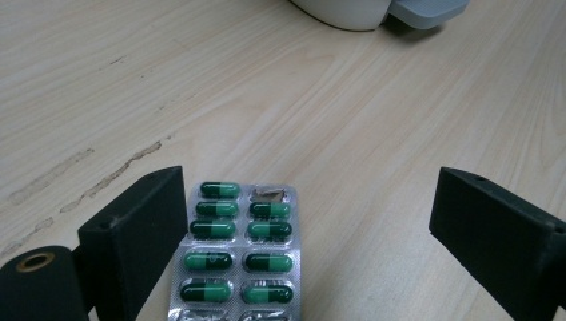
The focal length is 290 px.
Need depth of point (140,103) from the camera. [cm] A rough figure will do.
=> 19
Tell me the distance from the viewpoint to point (498,67). [cm] A rough figure will do.
=> 24
Identify whichever of the pack near (236,256) and point (280,111) lies farther from the camera.
=> point (280,111)
If I'm looking through this camera, how far away is point (103,135), in cm? A rough figure will do.
=> 17
